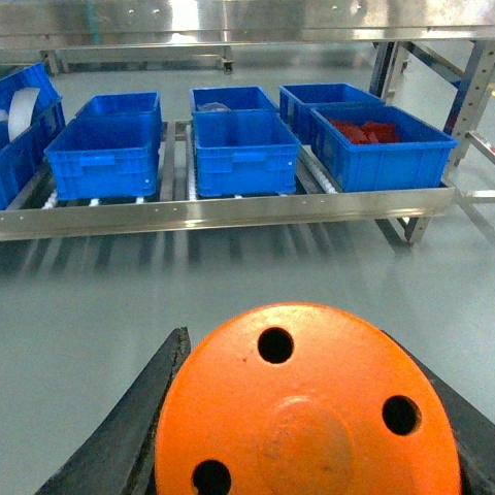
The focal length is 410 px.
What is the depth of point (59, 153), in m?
1.249
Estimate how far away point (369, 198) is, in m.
1.331
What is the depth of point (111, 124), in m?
1.619
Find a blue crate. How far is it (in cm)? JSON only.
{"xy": [411, 164], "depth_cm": 131.0}
